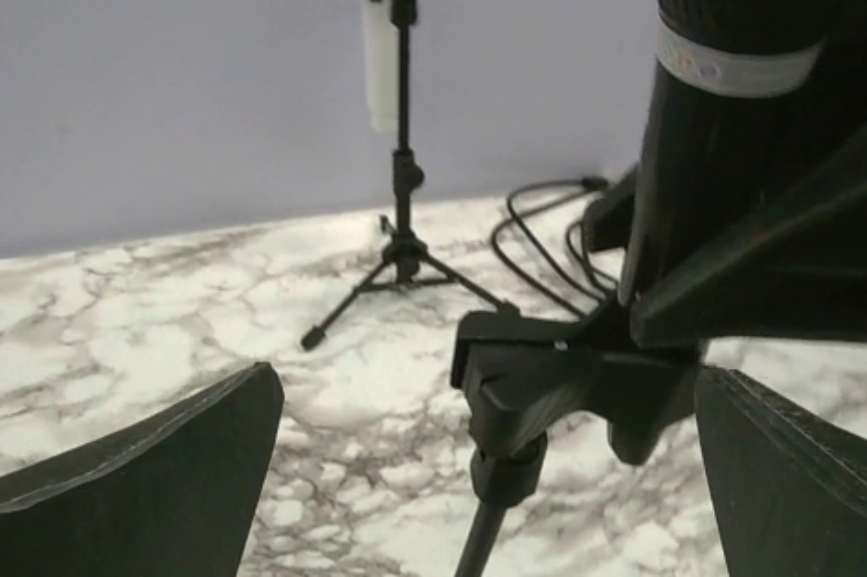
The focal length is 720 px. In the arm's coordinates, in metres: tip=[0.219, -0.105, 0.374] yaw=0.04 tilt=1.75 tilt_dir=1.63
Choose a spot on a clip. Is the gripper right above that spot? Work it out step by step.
Clip: pixel (555, 381)
Going straight down, the gripper lands: below the picture
Gap right in the picture ≈ 0.021 m
Gap up in the picture ≈ 0.046 m
Picture right, in the arm's axes = (cos(yaw), sin(yaw)) = (cos(0.04), sin(0.04)) = (0.999, 0.040)
Picture up, in the arm's axes = (-sin(yaw), cos(yaw)) = (-0.040, 0.999)
Move = gap right × picture right + gap up × picture up = 0.021 × (0.999, 0.040) + 0.046 × (-0.040, 0.999) = (0.019, 0.047) m
Target = tip + move = (0.219, -0.105) + (0.019, 0.047) = (0.238, -0.058) m
Distance to move = √(0.019² + 0.047²) = 0.051 m
Lined up (within 0.02 m)? 0.051 ≥ 0.02, so no
